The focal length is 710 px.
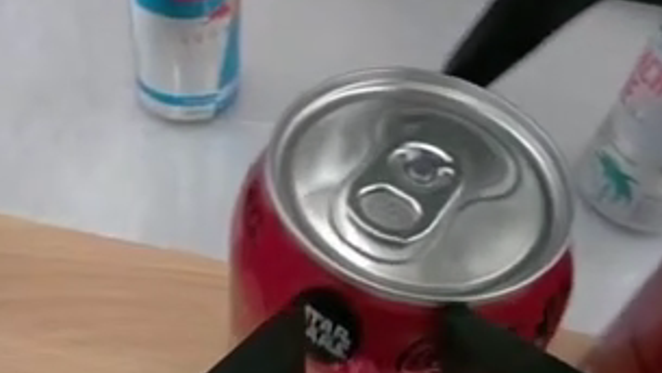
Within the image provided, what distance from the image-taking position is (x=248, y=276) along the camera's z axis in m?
0.121

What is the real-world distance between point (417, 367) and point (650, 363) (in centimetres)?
9.4

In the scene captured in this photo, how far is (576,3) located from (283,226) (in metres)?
0.072

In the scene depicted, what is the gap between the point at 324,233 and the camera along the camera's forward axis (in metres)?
0.112

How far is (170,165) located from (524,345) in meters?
0.272

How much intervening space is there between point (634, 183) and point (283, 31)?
21.3 cm

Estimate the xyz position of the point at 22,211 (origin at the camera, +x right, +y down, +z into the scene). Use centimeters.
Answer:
(-13.9, 1.1, 31.1)

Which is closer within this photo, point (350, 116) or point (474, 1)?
point (350, 116)

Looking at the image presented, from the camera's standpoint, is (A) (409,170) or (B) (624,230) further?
(B) (624,230)

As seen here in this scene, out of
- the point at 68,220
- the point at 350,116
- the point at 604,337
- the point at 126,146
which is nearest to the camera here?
the point at 350,116

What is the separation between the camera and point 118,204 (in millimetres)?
320

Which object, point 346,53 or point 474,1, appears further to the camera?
point 474,1

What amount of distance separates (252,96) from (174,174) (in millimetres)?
69

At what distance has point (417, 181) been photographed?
12.1 centimetres

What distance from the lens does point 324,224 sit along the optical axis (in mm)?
113

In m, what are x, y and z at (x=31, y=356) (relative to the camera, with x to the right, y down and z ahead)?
(-0.095, 0.054, 0.218)

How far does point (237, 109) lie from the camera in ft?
1.215

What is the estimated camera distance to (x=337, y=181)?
11.9 centimetres

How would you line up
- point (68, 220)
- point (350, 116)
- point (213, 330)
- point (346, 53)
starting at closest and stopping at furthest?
point (350, 116), point (213, 330), point (68, 220), point (346, 53)

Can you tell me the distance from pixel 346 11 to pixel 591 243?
8.06 inches

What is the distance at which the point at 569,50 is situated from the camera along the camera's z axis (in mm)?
444

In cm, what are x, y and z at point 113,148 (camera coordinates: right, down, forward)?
(-10.7, -1.8, 34.3)

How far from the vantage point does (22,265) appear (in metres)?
0.240
